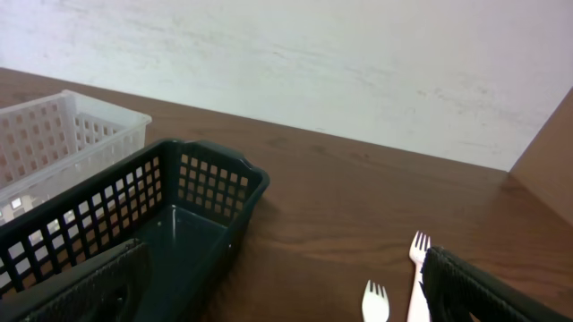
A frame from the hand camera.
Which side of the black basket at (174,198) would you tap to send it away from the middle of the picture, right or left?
Right.

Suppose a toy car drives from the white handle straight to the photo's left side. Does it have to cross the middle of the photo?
Yes.

